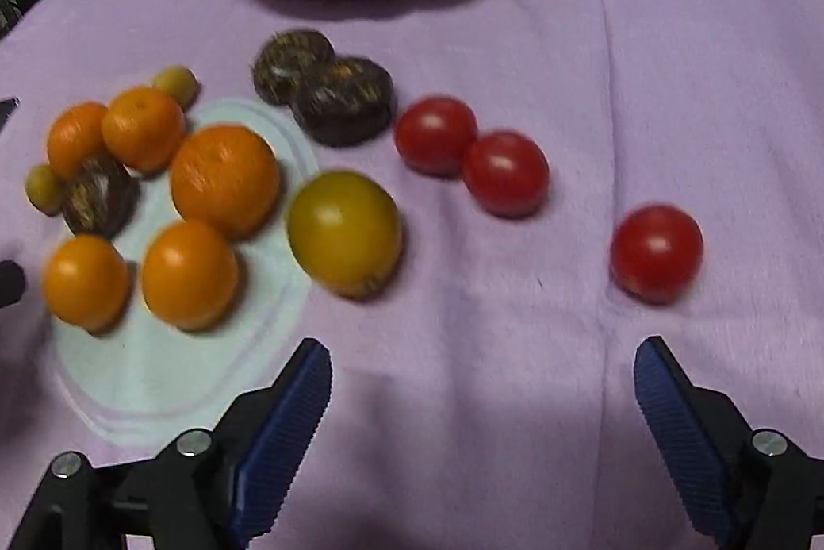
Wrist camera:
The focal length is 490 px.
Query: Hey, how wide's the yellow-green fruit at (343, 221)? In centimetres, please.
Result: Just about 3.8 cm.
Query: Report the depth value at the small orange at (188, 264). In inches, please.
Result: It's roughly 5.4 in from the lens.
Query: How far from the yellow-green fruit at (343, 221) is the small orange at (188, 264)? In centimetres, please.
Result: It's about 5.6 cm.
